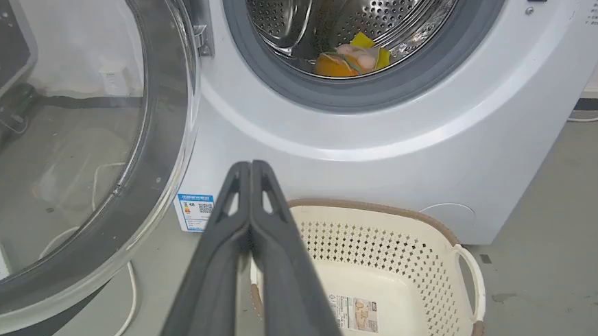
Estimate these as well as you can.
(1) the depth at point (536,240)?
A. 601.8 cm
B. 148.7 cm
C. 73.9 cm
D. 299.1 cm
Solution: C
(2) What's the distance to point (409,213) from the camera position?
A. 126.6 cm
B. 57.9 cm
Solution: B
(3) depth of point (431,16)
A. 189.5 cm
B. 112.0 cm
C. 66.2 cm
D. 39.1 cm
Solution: C
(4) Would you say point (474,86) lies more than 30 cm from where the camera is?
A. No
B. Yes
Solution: B
